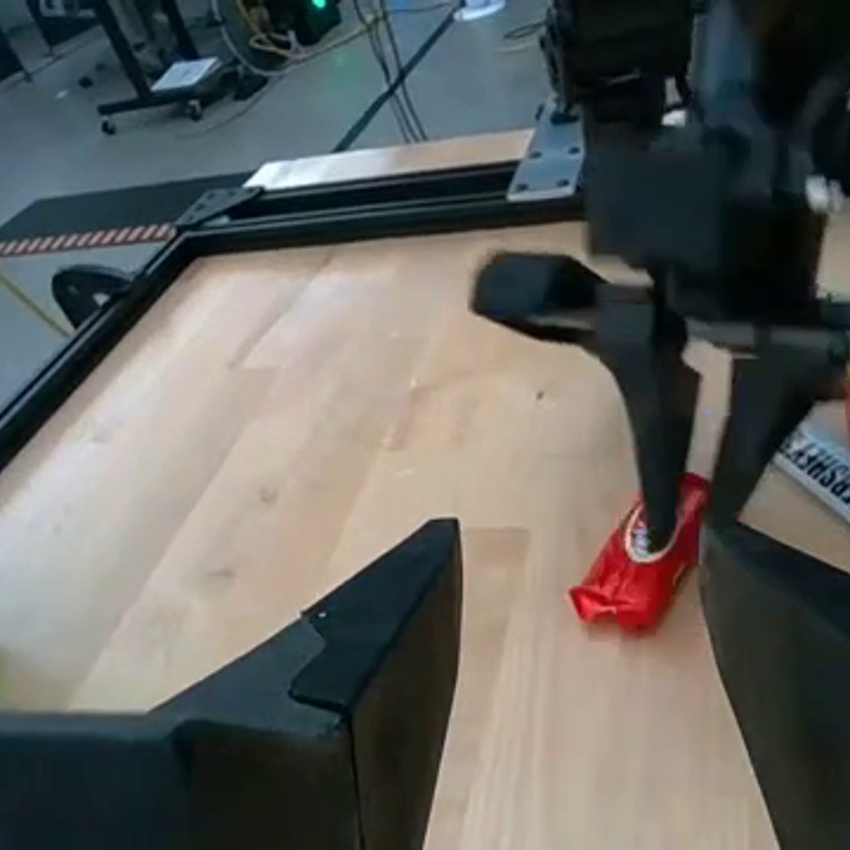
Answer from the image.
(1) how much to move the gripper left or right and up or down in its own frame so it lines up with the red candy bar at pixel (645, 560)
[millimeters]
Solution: Right by 42 millimeters; down by 94 millimeters
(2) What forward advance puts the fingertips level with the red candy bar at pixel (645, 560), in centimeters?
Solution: 16.7 centimeters
